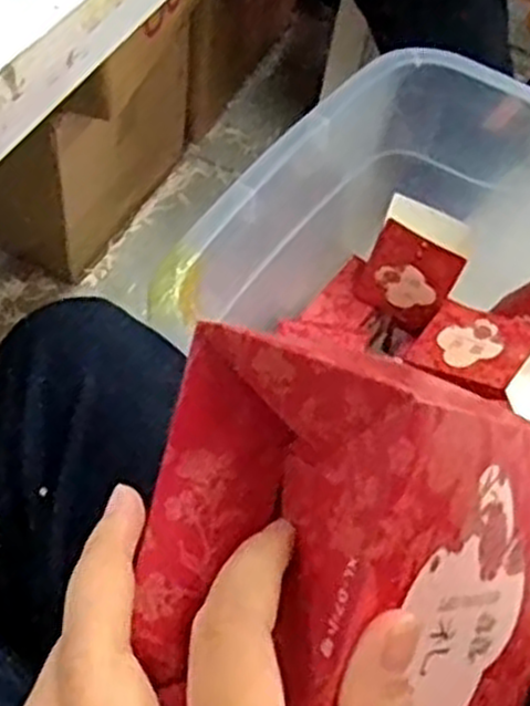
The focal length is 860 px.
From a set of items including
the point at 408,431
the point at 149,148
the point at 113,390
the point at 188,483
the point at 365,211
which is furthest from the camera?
the point at 149,148

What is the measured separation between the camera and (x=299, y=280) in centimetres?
106.9

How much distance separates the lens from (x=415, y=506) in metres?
0.202

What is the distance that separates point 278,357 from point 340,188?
836mm

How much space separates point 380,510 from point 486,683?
0.103 metres

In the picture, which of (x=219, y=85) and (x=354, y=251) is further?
(x=219, y=85)

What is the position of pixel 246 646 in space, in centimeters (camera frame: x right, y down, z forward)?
(-0.4, 6.2, 19.1)

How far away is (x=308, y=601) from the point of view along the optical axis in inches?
8.36

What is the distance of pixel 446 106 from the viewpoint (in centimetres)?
92.0

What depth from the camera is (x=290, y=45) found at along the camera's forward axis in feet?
4.961

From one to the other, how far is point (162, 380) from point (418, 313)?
54.3 cm

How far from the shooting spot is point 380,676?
0.632ft

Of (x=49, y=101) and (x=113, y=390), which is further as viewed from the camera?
(x=113, y=390)

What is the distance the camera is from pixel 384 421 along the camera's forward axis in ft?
0.657

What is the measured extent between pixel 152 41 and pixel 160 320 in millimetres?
458

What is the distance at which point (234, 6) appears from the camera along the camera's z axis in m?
1.263

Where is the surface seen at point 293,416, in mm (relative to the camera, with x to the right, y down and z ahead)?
(7, 16, 219)

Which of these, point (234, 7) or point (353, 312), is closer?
point (353, 312)

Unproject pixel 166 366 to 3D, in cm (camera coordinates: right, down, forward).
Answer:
(-6.4, 0.9, 56.4)

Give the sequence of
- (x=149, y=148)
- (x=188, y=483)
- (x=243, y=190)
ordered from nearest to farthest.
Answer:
(x=188, y=483), (x=243, y=190), (x=149, y=148)

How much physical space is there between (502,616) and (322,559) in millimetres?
75

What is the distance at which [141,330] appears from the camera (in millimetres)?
592

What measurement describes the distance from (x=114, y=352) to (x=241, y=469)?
33.7 cm
